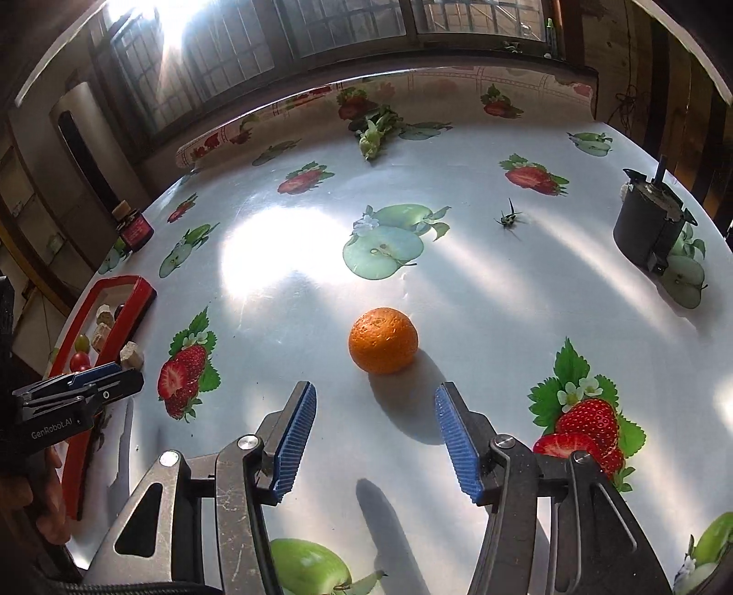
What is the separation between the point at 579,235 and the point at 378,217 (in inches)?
6.79

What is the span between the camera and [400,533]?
100 mm

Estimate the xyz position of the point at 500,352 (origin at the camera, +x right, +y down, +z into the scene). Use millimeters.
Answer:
(69, 20, 142)

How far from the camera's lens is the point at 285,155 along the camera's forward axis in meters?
0.398

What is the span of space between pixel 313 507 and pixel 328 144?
453mm

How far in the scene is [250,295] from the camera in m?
0.208

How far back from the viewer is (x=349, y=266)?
20.3cm

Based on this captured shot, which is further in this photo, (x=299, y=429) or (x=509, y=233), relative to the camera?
(x=509, y=233)

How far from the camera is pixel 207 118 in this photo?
110.4 cm

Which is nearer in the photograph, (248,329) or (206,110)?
(248,329)

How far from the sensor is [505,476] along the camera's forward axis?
6.1 centimetres

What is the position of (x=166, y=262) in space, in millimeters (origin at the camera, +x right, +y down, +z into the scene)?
(-270, -69, 289)

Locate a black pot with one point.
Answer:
(651, 229)

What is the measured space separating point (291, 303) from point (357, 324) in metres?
0.073

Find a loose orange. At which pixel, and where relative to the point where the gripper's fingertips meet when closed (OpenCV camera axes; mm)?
(383, 340), offset (3, -25, 2)

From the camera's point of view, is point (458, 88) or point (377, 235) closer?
point (377, 235)

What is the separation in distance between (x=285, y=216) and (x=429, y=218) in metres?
0.146

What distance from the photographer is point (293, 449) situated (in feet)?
0.273

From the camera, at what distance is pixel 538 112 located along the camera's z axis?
0.342m
